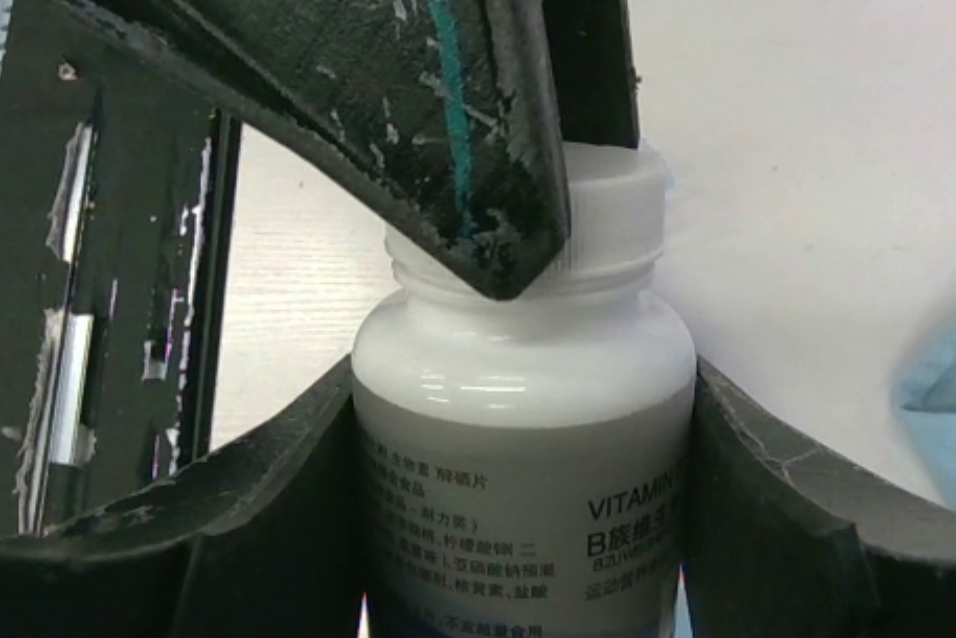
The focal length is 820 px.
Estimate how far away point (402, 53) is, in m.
0.083
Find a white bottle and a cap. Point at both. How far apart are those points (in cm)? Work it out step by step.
White bottle: pixel (517, 584), depth ≈ 10.5 cm
Cap: pixel (611, 208), depth ≈ 10.0 cm
Gap across the image ≈ 4.9 cm
Depth gap = 10.5 - 10.0 = 0.5 cm
Distance = √(gap across the image² + depth gap²) = √(4.9² + 0.5²) = 4.9 cm
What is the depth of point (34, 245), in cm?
39.4
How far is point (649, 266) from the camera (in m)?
0.107
